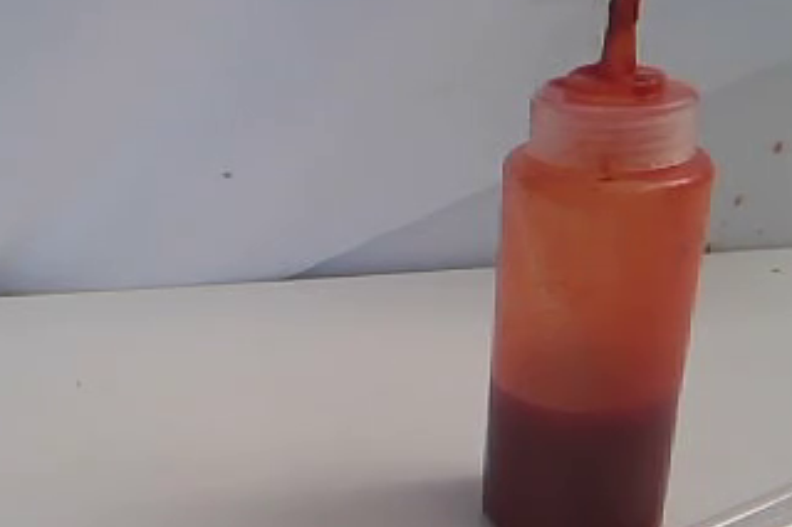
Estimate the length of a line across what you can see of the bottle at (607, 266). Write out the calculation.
Actual size ≈ 6.6 cm
Edge pixels: (499, 259), (699, 272)
Size in pixels = √((699 - 499)² + (272 - 259)²) = 200 px
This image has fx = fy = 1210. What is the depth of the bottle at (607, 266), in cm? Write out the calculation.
Depth = focal length × actual size / size in pixels = 1210 × 6.6 / 200 = 39.9 cm
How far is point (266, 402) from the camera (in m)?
0.579
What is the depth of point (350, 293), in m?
0.687
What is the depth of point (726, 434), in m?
0.542
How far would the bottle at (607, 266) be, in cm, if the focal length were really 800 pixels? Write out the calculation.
Depth = focal length × actual size / size in pixels = 800 × 6.6 / 200 = 26.4 cm
